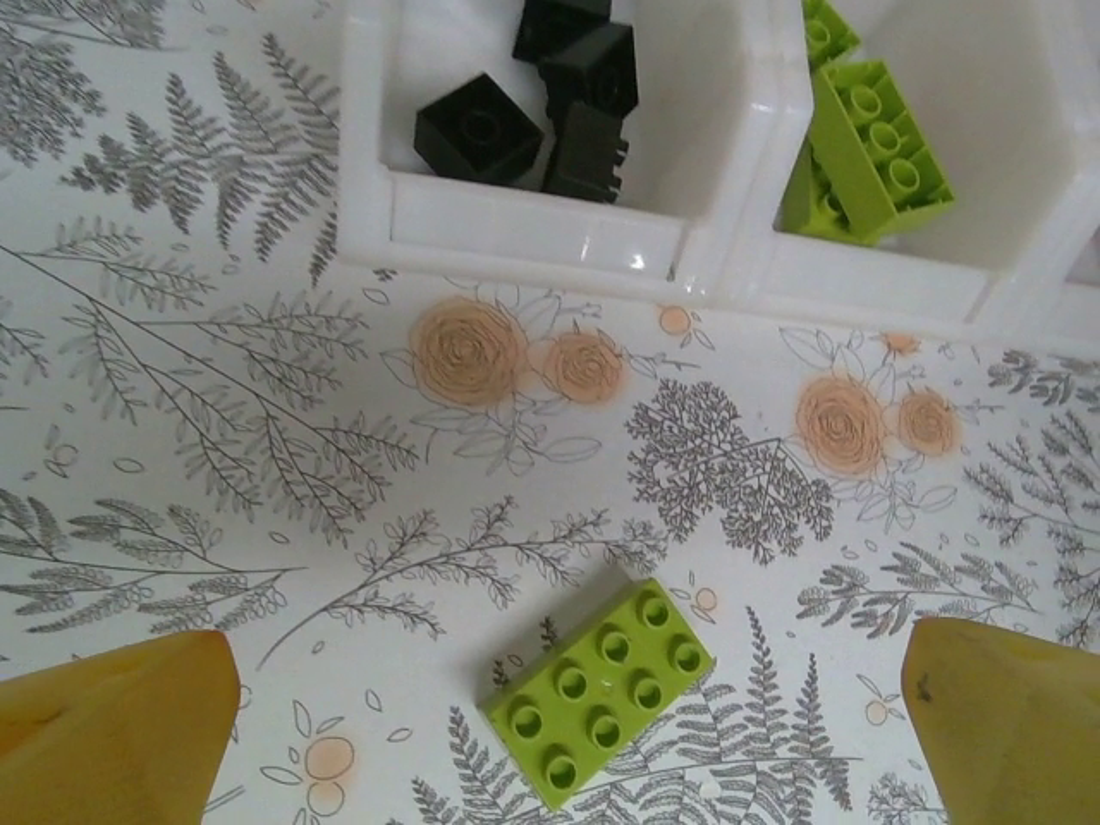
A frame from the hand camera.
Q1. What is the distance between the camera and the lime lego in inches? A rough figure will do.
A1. 8

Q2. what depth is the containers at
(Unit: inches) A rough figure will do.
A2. 8

